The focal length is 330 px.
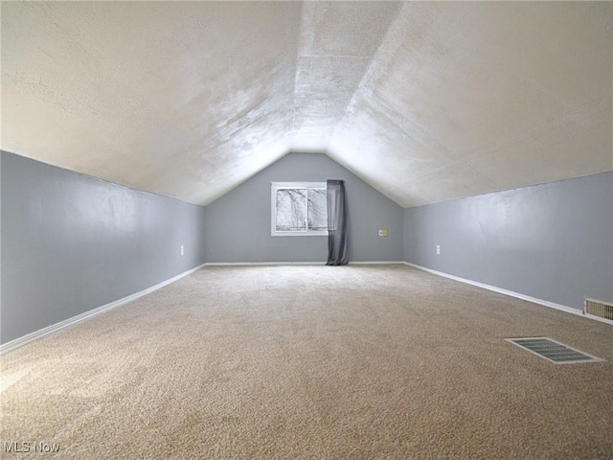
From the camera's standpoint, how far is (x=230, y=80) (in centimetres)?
265

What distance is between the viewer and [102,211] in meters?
2.91

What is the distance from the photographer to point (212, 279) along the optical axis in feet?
16.2

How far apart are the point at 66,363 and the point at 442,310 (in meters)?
2.84

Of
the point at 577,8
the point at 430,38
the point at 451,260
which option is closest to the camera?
the point at 577,8

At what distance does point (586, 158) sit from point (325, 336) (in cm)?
247

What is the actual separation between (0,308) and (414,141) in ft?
12.9

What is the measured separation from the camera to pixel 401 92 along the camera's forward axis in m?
3.11

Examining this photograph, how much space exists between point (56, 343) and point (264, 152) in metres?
4.16

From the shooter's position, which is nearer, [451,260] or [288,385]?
[288,385]

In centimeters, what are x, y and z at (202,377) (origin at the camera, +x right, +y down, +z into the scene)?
(-52, 73, 163)

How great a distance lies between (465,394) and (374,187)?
5796 mm

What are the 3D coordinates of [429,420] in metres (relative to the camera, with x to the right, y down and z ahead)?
(0.47, 0.73, 1.25)

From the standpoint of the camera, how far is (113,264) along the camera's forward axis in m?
3.11

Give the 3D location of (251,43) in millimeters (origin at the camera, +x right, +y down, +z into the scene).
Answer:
(-391, -1324, 2328)

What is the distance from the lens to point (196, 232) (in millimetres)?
6117

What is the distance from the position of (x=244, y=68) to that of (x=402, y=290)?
296cm

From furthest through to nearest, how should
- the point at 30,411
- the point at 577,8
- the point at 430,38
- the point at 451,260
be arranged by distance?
1. the point at 451,260
2. the point at 430,38
3. the point at 577,8
4. the point at 30,411

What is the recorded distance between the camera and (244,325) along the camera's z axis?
2549mm

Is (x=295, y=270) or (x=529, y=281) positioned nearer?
(x=529, y=281)

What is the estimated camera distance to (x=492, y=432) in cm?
117

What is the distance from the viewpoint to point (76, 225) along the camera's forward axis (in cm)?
255

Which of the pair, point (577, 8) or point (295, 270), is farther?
point (295, 270)
